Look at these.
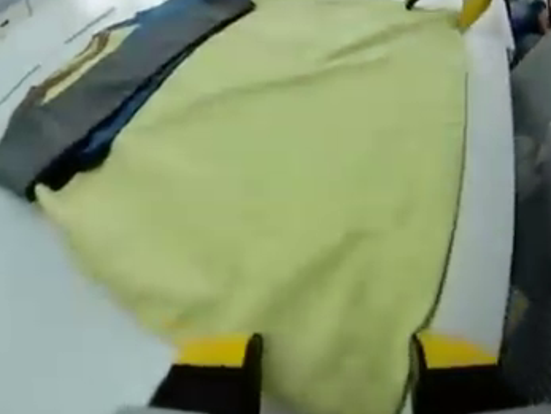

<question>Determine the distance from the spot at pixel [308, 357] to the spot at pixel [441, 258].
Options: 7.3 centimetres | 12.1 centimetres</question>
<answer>7.3 centimetres</answer>
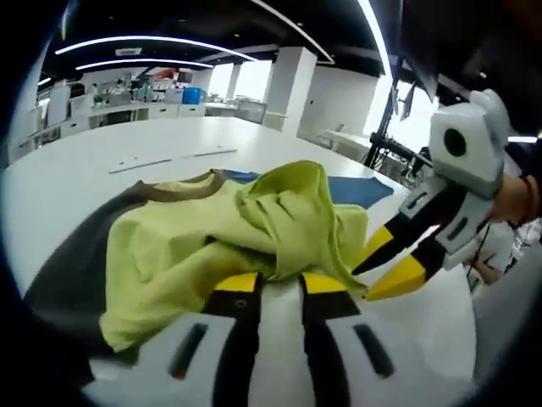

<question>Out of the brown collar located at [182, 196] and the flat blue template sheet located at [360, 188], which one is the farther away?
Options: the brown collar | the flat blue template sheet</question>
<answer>the flat blue template sheet</answer>
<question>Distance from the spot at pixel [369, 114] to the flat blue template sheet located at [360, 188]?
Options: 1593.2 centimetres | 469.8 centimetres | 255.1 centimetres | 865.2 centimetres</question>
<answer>469.8 centimetres</answer>
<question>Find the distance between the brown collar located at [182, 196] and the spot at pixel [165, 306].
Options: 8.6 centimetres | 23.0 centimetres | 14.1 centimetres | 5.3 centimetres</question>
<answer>14.1 centimetres</answer>
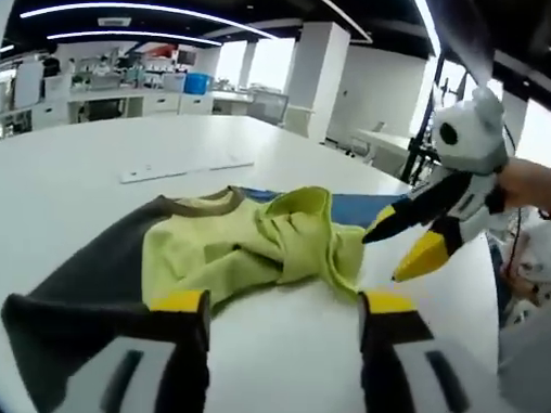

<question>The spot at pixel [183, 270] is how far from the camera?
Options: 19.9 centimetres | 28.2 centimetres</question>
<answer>19.9 centimetres</answer>
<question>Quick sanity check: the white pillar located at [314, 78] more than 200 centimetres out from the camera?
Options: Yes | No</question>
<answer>Yes</answer>
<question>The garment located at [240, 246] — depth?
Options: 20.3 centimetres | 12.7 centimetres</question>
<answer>20.3 centimetres</answer>
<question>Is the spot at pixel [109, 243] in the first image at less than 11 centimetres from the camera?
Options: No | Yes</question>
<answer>No</answer>
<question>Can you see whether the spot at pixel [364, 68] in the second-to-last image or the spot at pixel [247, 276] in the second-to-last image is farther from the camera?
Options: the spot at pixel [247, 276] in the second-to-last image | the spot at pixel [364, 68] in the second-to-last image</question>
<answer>the spot at pixel [364, 68] in the second-to-last image</answer>
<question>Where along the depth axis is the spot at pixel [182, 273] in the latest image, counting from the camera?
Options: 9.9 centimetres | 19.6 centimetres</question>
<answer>19.6 centimetres</answer>
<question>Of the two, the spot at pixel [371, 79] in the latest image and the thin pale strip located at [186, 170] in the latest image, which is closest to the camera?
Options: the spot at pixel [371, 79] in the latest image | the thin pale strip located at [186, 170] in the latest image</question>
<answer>the thin pale strip located at [186, 170] in the latest image</answer>
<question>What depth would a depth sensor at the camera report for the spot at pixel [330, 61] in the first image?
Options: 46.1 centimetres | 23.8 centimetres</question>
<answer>23.8 centimetres</answer>
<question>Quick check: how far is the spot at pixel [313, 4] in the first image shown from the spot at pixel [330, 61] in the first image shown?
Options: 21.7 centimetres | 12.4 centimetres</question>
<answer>12.4 centimetres</answer>
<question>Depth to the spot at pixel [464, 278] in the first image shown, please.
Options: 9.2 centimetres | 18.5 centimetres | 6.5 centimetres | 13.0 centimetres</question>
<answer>13.0 centimetres</answer>
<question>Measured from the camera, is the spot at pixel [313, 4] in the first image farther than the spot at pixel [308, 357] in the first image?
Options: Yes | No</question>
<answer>Yes</answer>
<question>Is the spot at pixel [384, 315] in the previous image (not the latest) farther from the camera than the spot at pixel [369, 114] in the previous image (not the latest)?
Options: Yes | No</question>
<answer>No</answer>
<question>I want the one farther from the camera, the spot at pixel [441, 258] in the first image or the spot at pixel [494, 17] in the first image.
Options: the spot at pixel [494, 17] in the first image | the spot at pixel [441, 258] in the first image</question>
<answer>the spot at pixel [494, 17] in the first image</answer>
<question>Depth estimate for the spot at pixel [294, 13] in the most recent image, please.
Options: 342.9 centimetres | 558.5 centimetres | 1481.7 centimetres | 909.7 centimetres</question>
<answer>342.9 centimetres</answer>
